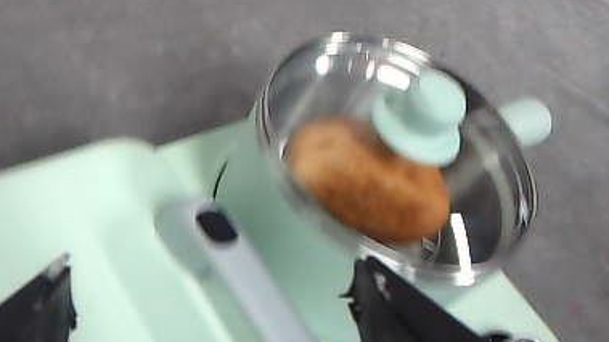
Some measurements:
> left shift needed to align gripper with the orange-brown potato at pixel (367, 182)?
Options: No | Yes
No
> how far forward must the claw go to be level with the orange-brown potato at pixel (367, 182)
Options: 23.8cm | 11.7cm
23.8cm
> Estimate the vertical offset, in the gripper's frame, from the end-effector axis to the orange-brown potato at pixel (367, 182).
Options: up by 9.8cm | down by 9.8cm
down by 9.8cm
